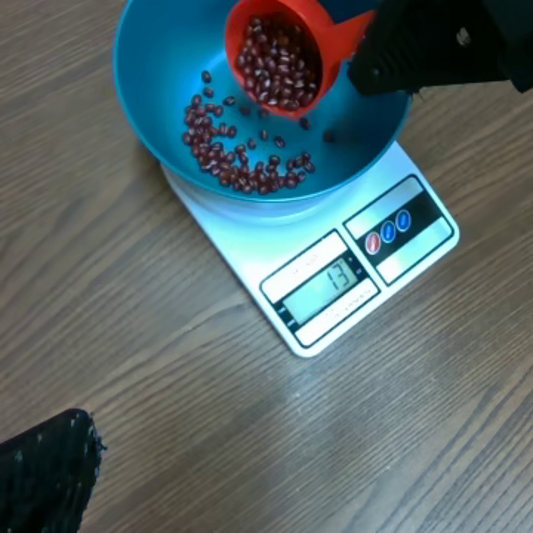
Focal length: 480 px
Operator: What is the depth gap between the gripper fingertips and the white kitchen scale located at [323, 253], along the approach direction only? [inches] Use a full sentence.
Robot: The fingertips would draw level with the white kitchen scale located at [323, 253] after a forward move of 9.1 inches.
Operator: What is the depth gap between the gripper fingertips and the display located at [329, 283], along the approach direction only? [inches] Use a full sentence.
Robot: The fingertips would draw level with the display located at [329, 283] after a forward move of 8.7 inches.
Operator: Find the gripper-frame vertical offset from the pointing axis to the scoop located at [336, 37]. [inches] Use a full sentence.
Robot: In the tool frame, the vertical correction needed to align with the scoop located at [336, 37] is 2.8 inches up.
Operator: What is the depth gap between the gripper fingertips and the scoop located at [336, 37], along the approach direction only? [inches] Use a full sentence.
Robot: The fingertips would draw level with the scoop located at [336, 37] after a forward move of 7.3 inches.
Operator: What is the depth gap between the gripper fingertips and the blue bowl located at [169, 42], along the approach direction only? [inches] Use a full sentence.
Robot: The fingertips would draw level with the blue bowl located at [169, 42] after a forward move of 10.1 inches.
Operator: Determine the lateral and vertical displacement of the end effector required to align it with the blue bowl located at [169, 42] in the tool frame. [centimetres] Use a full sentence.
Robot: In the tool frame, pointing the fingers straight at the blue bowl located at [169, 42] calls for a shift of 10.2 centimetres to the left and 6.7 centimetres up.
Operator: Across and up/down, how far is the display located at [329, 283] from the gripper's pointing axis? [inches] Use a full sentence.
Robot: In the gripper's frame, pointing the fingers straight at the display located at [329, 283] calls for a shift of 0.1 inches to the left and 3.3 inches down.
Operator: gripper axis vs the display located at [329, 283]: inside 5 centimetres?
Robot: No.
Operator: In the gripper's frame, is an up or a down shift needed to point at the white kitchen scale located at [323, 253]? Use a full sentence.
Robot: For pointing at the white kitchen scale located at [323, 253], the required vertical shift in gripper coordinates is down.
